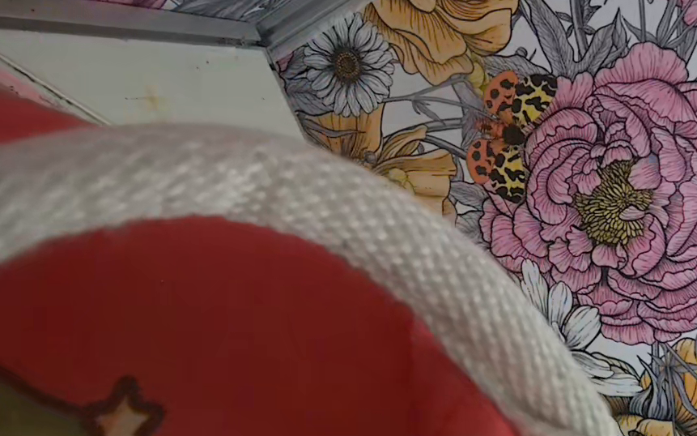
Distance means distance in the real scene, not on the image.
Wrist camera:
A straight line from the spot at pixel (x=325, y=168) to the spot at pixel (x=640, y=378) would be 72.9cm long.
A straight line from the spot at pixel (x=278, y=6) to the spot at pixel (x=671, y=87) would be 48.2cm long.
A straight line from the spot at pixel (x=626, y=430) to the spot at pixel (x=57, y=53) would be 73.3cm long.
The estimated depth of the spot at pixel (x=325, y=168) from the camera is 7.8cm.
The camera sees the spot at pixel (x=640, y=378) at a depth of 65.9cm.
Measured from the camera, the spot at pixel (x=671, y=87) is 56.9cm away.
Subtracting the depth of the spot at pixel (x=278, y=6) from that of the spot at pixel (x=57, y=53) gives -25.5cm.
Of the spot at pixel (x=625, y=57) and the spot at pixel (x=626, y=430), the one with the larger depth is the spot at pixel (x=626, y=430).
